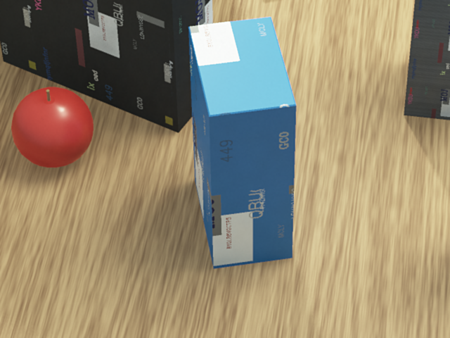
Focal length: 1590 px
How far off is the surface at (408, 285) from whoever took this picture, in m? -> 1.167 meters
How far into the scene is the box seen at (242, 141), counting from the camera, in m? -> 1.087 meters
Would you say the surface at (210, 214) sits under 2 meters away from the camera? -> yep
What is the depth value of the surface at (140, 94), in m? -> 1.271 meters
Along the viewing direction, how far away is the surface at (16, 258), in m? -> 1.191 meters
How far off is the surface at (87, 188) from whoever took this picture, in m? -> 1.239 meters
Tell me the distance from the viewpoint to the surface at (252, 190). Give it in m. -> 1.125 meters
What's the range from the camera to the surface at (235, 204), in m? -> 1.132 meters
